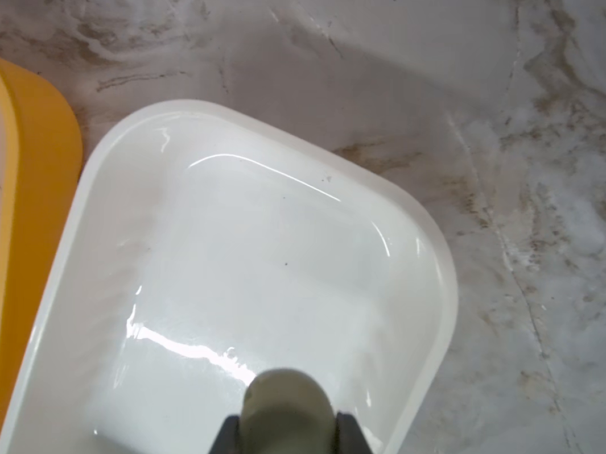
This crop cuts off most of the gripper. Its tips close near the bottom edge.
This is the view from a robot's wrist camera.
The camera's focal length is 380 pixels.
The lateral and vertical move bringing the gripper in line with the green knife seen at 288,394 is zero centimetres to the left and two centimetres up.
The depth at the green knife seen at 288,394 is eight centimetres.
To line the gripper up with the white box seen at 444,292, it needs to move six centimetres to the right.
